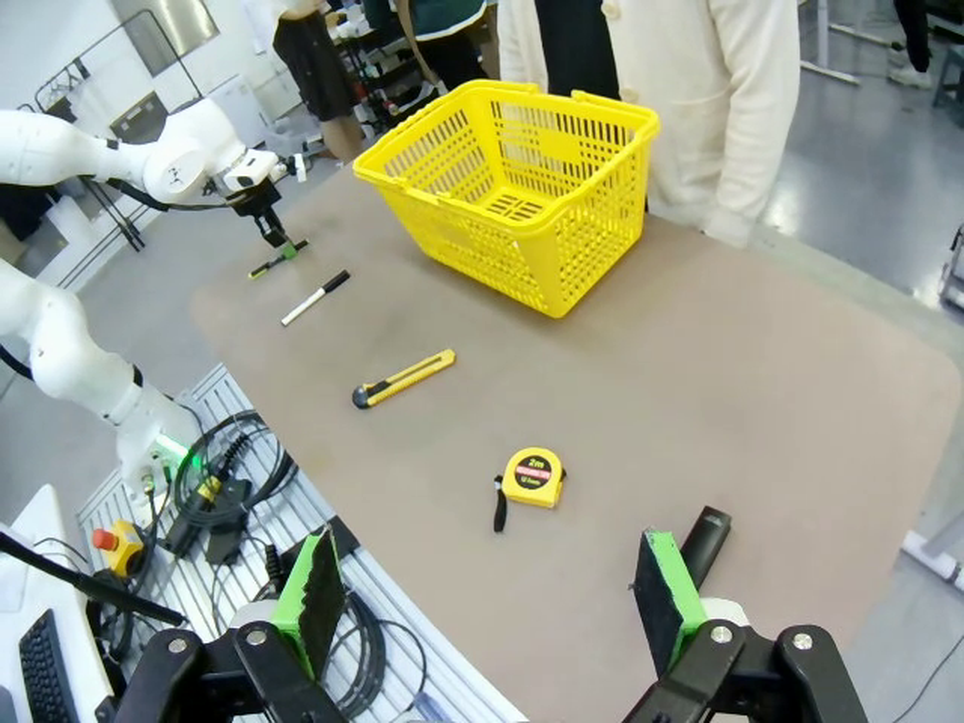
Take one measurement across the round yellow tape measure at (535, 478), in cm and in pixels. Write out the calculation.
Actual span ≈ 7.5 cm
Edges: (497, 497), (562, 466)
Span in the image = √((562 - 497)² + (497 - 466)²) = 72 px
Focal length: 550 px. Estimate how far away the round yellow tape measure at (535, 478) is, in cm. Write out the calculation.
Depth = focal length × actual span / span in the image = 550 × 7.5 / 72 = 57.3 cm
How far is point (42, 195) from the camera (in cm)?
309.0
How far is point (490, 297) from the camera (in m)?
0.745
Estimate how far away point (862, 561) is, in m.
0.407
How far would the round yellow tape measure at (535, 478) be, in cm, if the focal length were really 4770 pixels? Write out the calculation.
Depth = focal length × actual span / span in the image = 4770 × 7.5 / 72 = 496.9 cm
